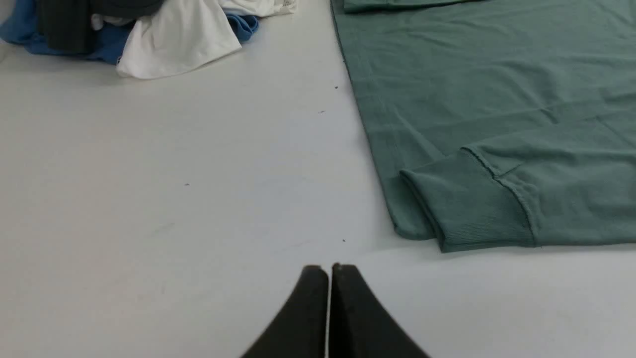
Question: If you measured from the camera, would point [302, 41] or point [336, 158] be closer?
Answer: Point [336, 158] sits closer.

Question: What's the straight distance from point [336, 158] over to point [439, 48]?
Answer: Roughly 21.5 cm in a straight line.

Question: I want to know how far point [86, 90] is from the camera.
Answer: It's about 51.4 cm away.

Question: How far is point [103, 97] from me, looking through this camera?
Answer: Depth: 49.7 cm.

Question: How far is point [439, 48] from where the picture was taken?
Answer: 49.7 cm.

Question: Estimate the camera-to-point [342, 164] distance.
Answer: 36.4 cm or so.

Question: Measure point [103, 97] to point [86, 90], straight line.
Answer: Looks like 3.4 cm.

